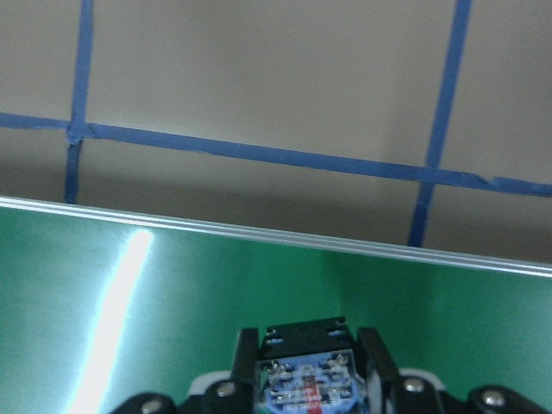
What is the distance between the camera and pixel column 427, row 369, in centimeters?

21.7 cm

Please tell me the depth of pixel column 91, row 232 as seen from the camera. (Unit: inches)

8.5 in

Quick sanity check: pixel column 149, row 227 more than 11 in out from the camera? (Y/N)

N

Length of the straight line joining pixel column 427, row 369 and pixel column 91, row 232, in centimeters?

19.6 cm

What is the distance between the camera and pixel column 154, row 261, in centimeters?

21.7 cm

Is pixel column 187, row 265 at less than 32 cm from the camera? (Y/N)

Y

